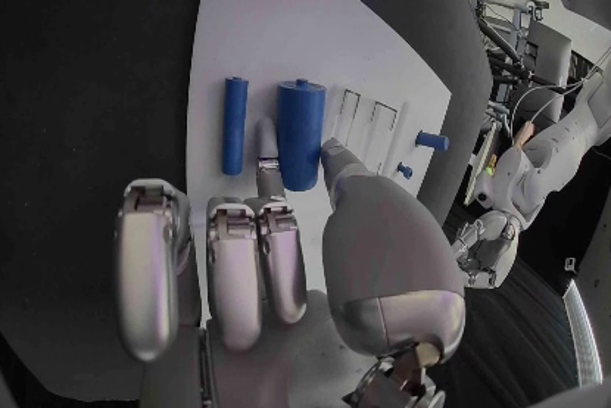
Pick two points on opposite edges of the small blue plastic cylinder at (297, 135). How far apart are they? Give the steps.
True span ≈ 2.9 cm
Endpoints: (277, 135), (321, 135)
Span in the image = 321 − 277 = 44 px
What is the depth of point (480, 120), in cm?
50.3
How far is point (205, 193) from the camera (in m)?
0.13
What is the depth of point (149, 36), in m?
0.08
